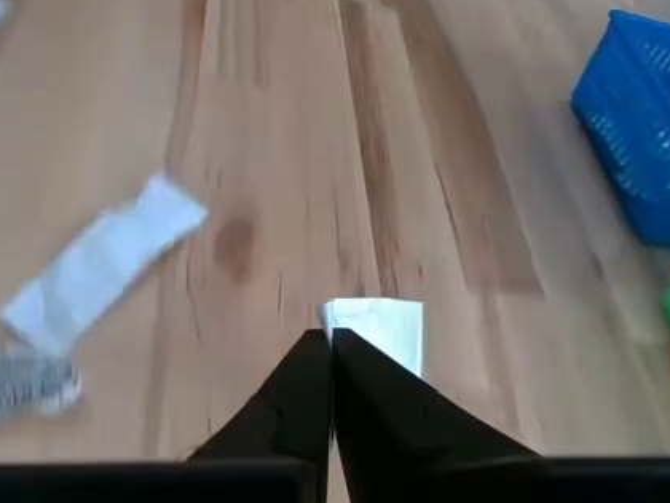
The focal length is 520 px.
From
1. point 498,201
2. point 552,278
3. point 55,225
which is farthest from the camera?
point 498,201

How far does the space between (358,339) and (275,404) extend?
0.106ft

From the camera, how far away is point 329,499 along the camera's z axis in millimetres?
175

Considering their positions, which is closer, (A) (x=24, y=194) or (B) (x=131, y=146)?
(A) (x=24, y=194)

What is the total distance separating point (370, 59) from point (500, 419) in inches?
8.85

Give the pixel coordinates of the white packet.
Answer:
(372, 326)

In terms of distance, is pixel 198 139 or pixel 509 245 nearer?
pixel 198 139

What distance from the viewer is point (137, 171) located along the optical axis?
22.4cm

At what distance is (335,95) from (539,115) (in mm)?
146

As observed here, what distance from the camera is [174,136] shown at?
24.2 cm

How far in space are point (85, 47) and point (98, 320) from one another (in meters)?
0.16

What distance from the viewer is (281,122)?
0.27 metres

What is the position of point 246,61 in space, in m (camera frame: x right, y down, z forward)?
(-0.050, -0.107, 0.291)

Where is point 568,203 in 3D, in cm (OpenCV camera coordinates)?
(13.3, -2.7, 31.2)

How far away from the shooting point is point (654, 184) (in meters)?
0.30

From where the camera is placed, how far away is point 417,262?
24.8cm

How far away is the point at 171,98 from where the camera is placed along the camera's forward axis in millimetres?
256

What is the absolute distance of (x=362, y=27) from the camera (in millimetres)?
349
